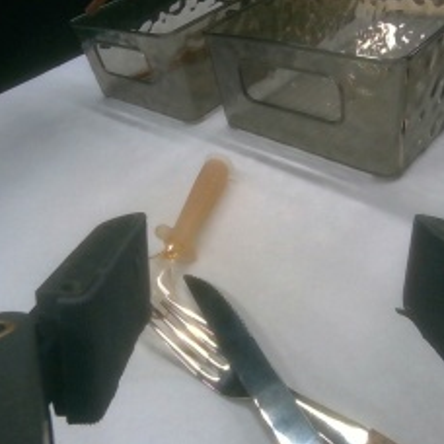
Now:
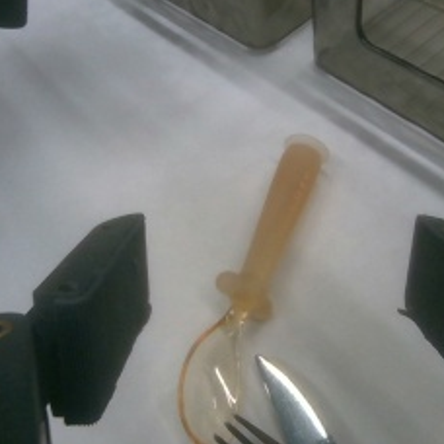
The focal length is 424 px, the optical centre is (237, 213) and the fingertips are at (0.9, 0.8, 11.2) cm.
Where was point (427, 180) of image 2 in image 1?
[299, 174]
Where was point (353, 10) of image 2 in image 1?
[238, 80]
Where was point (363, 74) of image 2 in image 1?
[256, 122]
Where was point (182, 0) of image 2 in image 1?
[136, 97]
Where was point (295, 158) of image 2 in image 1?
[208, 167]
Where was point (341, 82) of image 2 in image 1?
[246, 132]
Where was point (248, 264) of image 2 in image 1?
[178, 223]
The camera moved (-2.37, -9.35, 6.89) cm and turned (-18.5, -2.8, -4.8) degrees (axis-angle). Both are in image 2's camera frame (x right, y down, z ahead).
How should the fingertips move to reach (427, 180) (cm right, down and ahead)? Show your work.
Same point in image 1: (299, 174)
Lens distortion: small
Corrected for the turn = (299, 174) rotated by (18.5, 2.8, 4.8) degrees = (336, 33)
Shift in y = 33 - 180 = -147 px
Pixels from centre = 33 - 213 = -180 px
Depth = (focal length × move down - pixels from centre × move ahead) / shift = (424 × (-9.35) - (-180) × 6.89) / (-147) = (-3964.4 - (-1240.2)) / (-147) = -2724.2 / (-147) = 18.5 cm
Right of the camera = (x - centre x) × depth / focal length = (427 - 237) × 18.5 / 424 = 8.3 cm
Down from the camera = (y - centre y) × depth / focal length = (180 - 213) × 18.5 / 424 = -1.4 cm
Offset = (right, down, depth) - fingertips = (8.3, -1.4, 18.5) - (0.9, 0.8, 11.2) = (7.4, -2.2, 7.3) cm
Between the fingers? no
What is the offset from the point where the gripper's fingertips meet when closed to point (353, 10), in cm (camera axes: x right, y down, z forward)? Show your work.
Same point in image 1: (238, 80)
Lens distortion: small
Corrected for the turn = (238, 80) rotated by (18.5, 2.8, 4.8) degrees = (281, -93)
Shift in y = -93 - 10 = -103 px
Pixels from centre = -93 - 213 = -306 px
Depth = (focal length × move down - pixels from centre × move ahead) / shift = (424 × (-9.35) - (-306) × 6.89) / (-103) = (-3964.4 - (-2108.34)) / (-103) = -1856.06 / (-103) = 18.0 cm
Right of the camera = (x - centre x) × depth / focal length = (353 - 237) × 18.0 / 424 = 4.9 cm
Down from the camera = (y - centre y) × depth / focal length = (10 - 213) × 18.0 / 424 = -8.6 cm
Offset = (right, down, depth) - fingertips = (4.9, -8.6, 18.0) - (0.9, 0.8, 11.2) = (4.0, -9.4, 6.8) cm
Between the fingers? no
